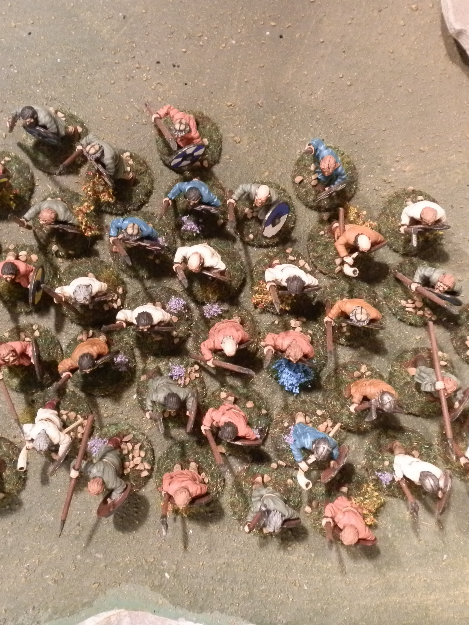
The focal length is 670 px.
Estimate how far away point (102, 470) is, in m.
0.23
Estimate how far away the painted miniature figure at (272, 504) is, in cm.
23.2
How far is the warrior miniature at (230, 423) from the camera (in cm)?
23.1
